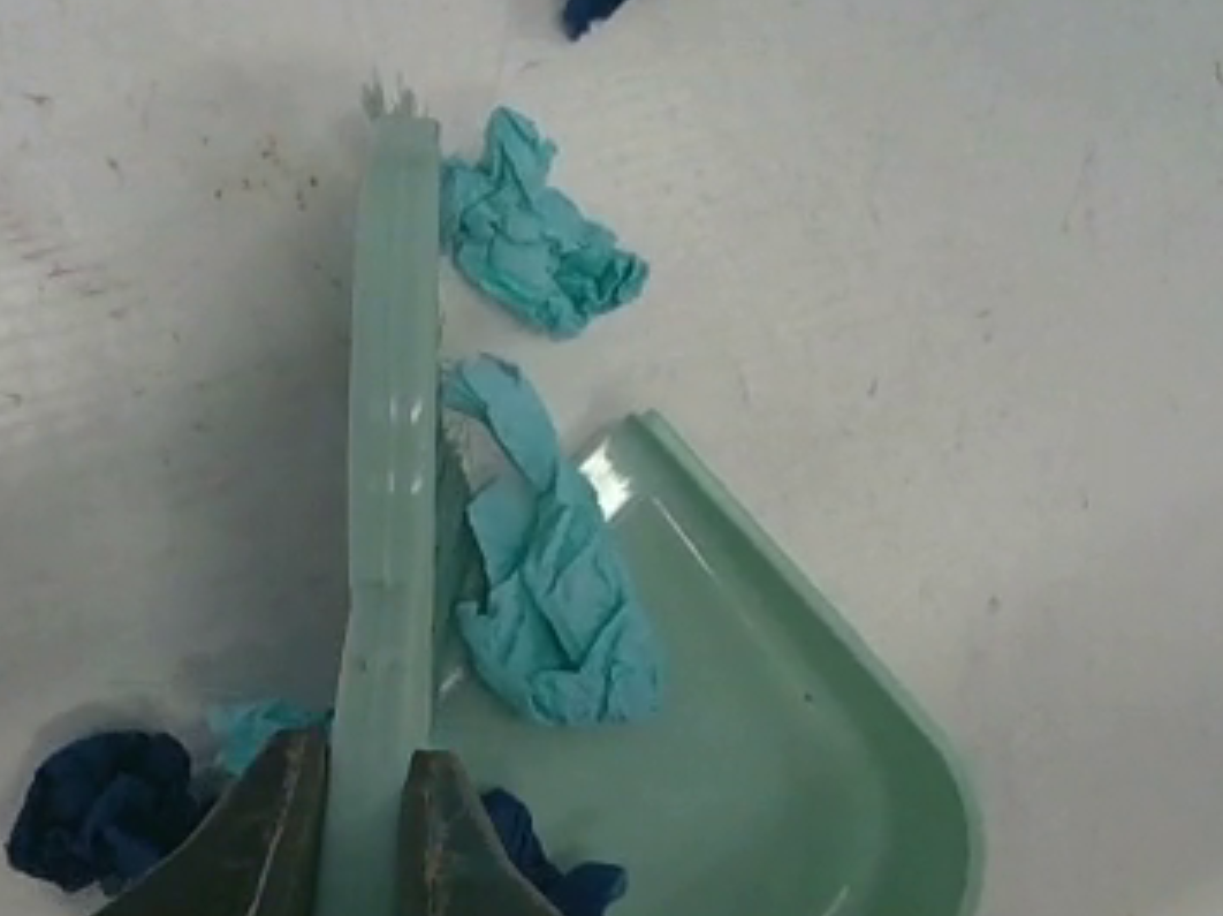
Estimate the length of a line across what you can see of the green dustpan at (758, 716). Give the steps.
Real span: about 7.9 cm
Opposite edges: (595, 859), (856, 632)
Apparent span = sqrt((856 - 595)^2 + (859 - 632)^2) = 346 px
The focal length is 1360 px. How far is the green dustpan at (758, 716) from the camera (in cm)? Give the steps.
Depth = focal length * real span / apparent span = 1360 * 7.9 / 346 = 31.1 cm
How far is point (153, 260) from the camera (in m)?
0.255
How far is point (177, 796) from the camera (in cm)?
25.9
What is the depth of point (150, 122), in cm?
25.3
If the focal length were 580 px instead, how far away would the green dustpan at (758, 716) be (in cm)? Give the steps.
Depth = focal length * real span / apparent span = 580 * 7.9 / 346 = 13.2 cm
